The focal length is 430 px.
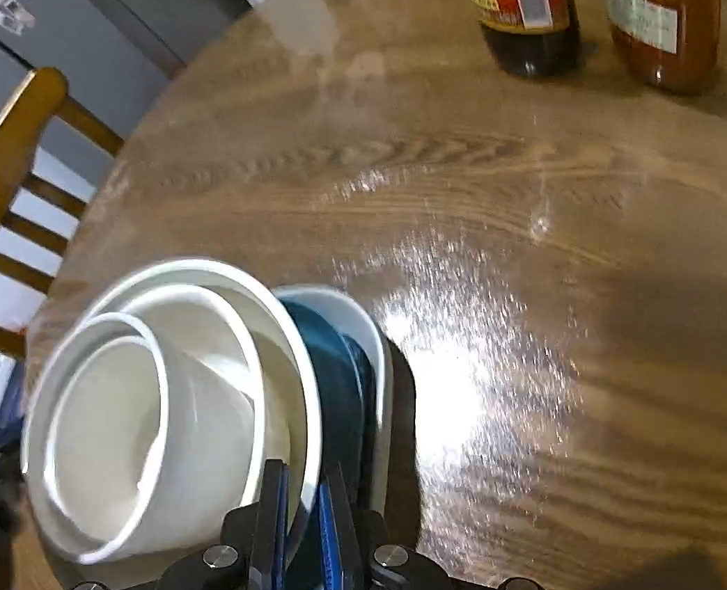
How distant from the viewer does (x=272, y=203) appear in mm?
260

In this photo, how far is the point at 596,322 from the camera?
15.9 cm

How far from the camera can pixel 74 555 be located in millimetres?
96

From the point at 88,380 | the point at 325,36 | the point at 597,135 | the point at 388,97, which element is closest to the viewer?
the point at 88,380

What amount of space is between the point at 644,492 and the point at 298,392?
133mm

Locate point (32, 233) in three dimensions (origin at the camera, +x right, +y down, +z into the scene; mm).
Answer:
(-479, -113, 495)

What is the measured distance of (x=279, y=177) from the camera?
27.0cm

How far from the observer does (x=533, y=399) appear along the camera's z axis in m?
0.155

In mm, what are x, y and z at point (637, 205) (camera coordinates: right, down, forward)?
(133, -48, 175)

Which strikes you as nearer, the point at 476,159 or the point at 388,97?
the point at 476,159

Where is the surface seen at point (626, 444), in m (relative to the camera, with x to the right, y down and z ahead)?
(0.102, 0.051, 0.134)

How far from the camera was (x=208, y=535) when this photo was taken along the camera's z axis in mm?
109

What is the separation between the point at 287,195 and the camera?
10.15 inches

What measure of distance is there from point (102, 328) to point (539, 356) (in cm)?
16.9

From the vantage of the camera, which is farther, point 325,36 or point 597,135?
point 325,36

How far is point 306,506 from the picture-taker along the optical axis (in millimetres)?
101

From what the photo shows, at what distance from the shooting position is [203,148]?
12.96 inches

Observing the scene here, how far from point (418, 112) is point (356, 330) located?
0.157 metres

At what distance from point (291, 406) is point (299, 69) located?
31.2cm

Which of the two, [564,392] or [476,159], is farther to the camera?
[476,159]

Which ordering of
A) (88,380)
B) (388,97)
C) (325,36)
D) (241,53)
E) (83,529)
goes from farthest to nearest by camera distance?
1. (241,53)
2. (325,36)
3. (388,97)
4. (88,380)
5. (83,529)

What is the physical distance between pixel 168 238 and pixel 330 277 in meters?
0.146

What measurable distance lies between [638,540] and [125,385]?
21.1cm
